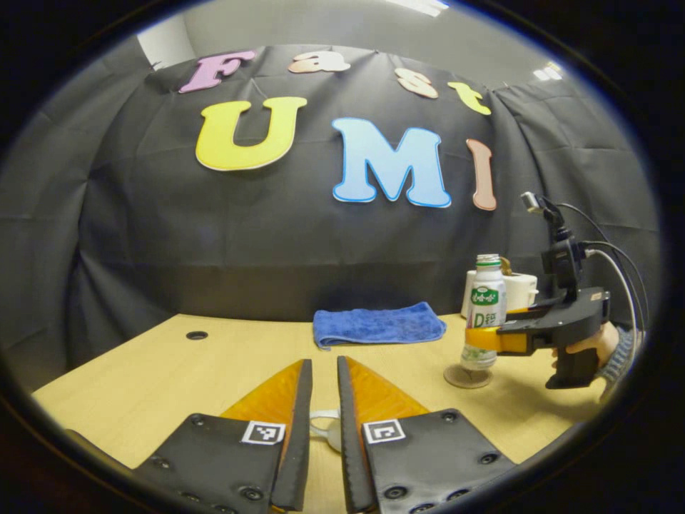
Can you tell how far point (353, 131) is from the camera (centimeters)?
61.5cm
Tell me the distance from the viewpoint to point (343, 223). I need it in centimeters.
62.8cm
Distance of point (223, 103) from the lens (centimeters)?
53.8cm
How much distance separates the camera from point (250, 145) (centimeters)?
56.0cm
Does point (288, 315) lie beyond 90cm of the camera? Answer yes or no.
no
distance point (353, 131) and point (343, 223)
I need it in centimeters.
34.6cm
